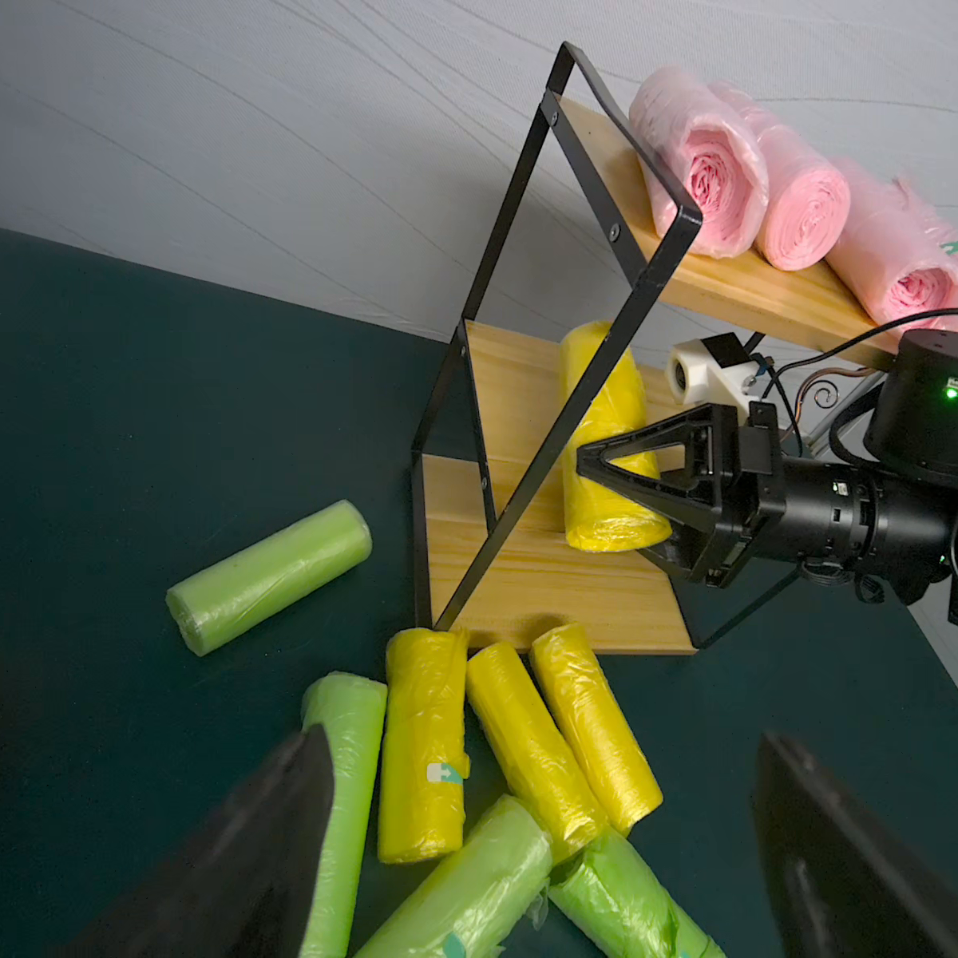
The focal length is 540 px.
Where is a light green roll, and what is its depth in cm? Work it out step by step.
Pixel: (242, 590)
Opposite edges: (254, 544), (288, 604)
Size in pixels = √((288 − 254)² + (604 − 544)²) = 69 px
Physical size ≈ 4.7 cm
Distance = focal length × physical size / size in pixels = 540 × 4.7 / 69 = 36.8 cm
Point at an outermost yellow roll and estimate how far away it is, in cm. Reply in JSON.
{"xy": [572, 676], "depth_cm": 42.3}
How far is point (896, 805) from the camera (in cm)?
54.1
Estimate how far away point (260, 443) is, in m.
0.50
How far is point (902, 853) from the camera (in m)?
0.06
